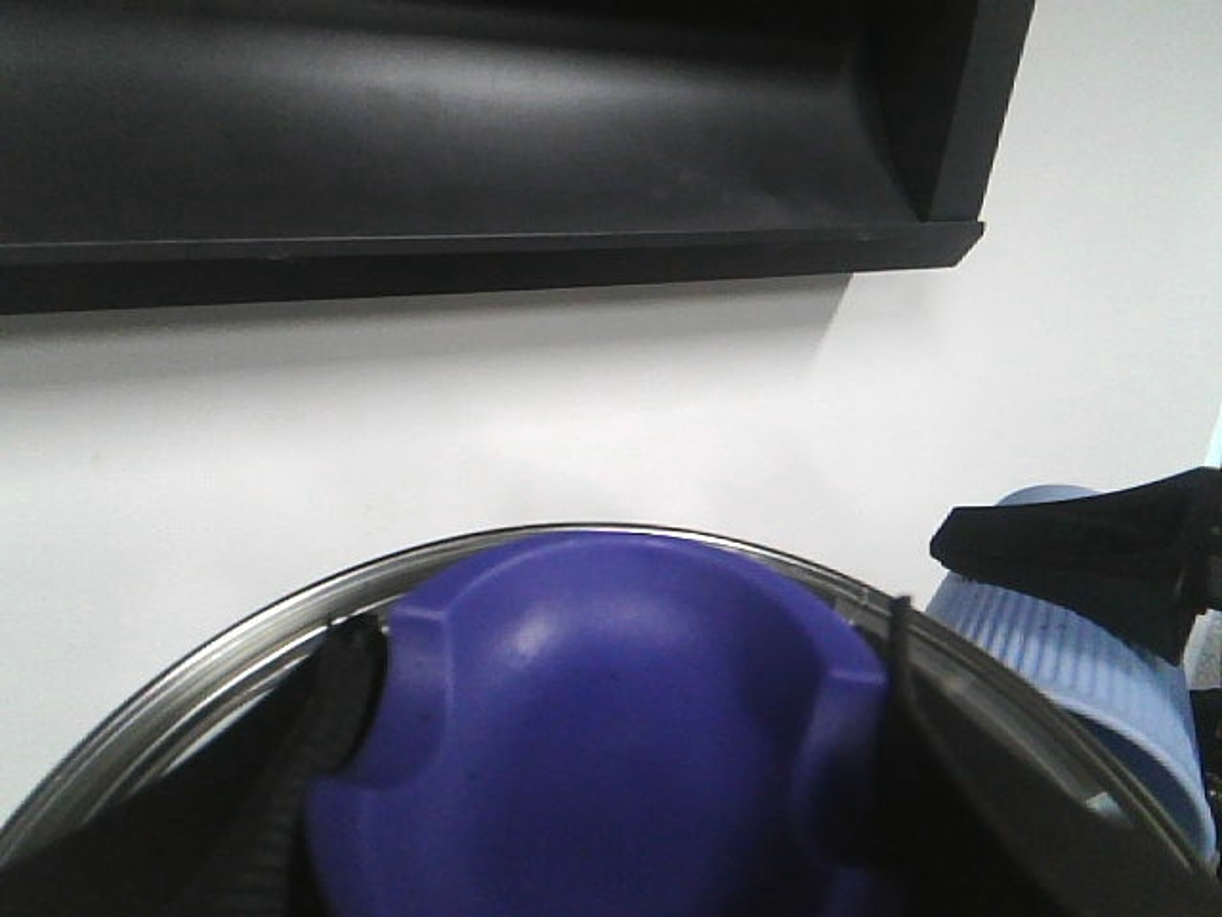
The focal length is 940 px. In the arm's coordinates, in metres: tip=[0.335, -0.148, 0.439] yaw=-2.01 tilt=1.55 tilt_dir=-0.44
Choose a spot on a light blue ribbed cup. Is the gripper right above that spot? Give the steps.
Light blue ribbed cup: pixel (1127, 692)
Where the gripper would land: (608, 688)
Error right in the image: about 0.128 m
Error up in the image: about 0.087 m
Image right, in the arm's axes = (cos(yaw), sin(yaw)) = (cos(-2.01), sin(-2.01)) = (-0.425, -0.905)
Image up, in the arm's axes = (-sin(yaw), cos(yaw)) = (0.905, -0.425)
Move = error right * image right + error up * image up = 0.128 * (-0.425, -0.905) + 0.087 * (0.905, -0.425) = (0.024, -0.153) m
Goal = tip + move = (0.335, -0.148) + (0.024, -0.153) = (0.359, -0.301) m
Distance to move = sqrt(0.024^2 + (-0.153)^2) = 0.155 m
Lined up (within 0.02 m)? 0.155 >= 0.02, so no
